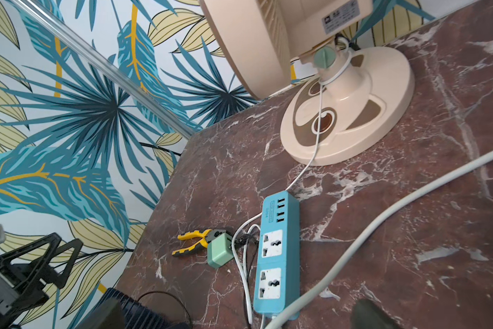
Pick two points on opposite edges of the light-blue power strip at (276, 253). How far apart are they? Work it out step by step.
Real size ≈ 5.7 cm
Endpoints: (258, 252), (299, 256)
Size in the image = √((299 - 258)² + (256 - 252)²) = 41 px
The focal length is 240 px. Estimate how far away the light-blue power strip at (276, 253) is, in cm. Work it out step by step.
Distance = focal length · real size / size in the image = 240 · 5.7 / 41 = 33.4 cm
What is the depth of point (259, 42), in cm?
23.8
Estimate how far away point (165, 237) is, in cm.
64.3
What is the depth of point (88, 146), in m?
0.753
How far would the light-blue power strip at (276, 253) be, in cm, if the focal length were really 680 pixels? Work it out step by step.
Distance = focal length · real size / size in the image = 680 · 5.7 / 41 = 94.5 cm
